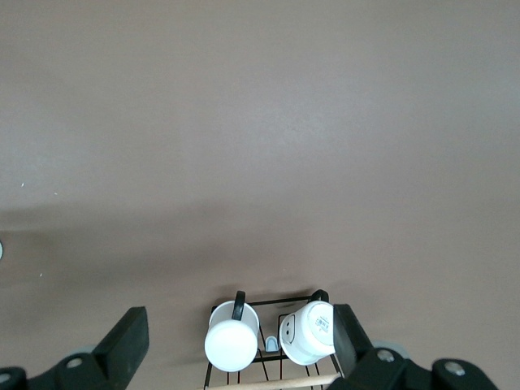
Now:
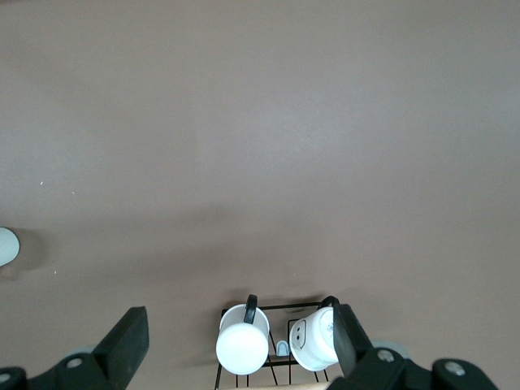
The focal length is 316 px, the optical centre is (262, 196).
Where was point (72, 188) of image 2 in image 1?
[55, 188]
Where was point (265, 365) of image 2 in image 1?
[255, 360]
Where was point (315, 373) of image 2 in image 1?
[306, 367]
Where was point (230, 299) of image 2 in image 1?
[220, 296]
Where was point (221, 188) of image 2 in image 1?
[207, 185]
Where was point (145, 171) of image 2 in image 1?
[128, 169]
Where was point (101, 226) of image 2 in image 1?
[87, 226]
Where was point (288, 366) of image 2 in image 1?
[280, 361]
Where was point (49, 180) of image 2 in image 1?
[31, 181]
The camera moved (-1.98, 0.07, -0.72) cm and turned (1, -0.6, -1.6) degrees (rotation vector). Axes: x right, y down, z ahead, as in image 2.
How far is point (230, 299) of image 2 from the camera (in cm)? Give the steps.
Match in image 1: (220, 296)
Lens distortion: small
Corrected for the turn = (220, 296) rotated by (-1, 0.6, 1.6) degrees = (220, 301)
Disparity in x = 220 - 230 = -10 px
Pixels from centre = 220 - 262 = -42 px
Depth = (focal length × move right - pixels from centre × move ahead) / disparity = (316 × (-1.98) - (-42) × (-0.72)) / (-10) = (-625.68 - 30.24) / (-10) = -655.92 / (-10) = 65.6 cm
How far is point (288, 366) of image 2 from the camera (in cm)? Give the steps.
Match in image 1: (280, 361)
Lens distortion: small
Corrected for the turn = (280, 361) rotated by (-1, 0.6, 1.6) degrees = (279, 369)
Disparity in x = 279 - 288 = -9 px, too small to triangulate
Depth by eye ≈ 66.8 cm
